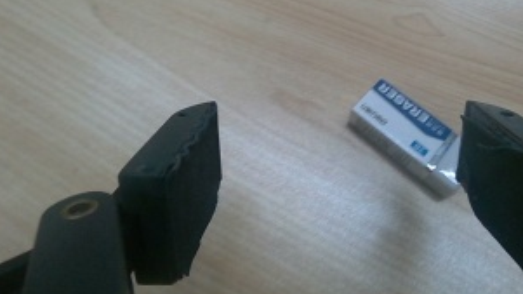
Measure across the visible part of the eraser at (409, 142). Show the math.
Actual size ~ 2.0 cm
Edge pixels: (395, 161), (432, 115)
Size in pixels = sqrt((432 - 395)**2 + (161 - 115)**2) = 59 px
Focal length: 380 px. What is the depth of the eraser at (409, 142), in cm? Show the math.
Distance = focal length * actual size / size in pixels = 380 * 2.0 / 59 = 12.9 cm
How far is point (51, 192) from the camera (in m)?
0.13
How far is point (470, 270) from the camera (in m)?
0.12
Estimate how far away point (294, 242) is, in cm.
12.1
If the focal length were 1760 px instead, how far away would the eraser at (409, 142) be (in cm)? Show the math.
Distance = focal length * actual size / size in pixels = 1760 * 2.0 / 59 = 59.7 cm
